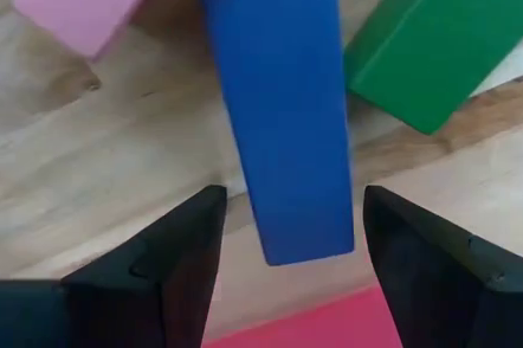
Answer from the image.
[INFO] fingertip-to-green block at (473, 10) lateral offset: Right by 3 cm.
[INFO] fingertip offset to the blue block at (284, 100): Left by 1 cm / up by 4 cm / back by 3 cm.
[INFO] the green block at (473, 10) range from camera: 7 cm.
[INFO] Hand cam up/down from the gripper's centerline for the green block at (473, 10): Up.
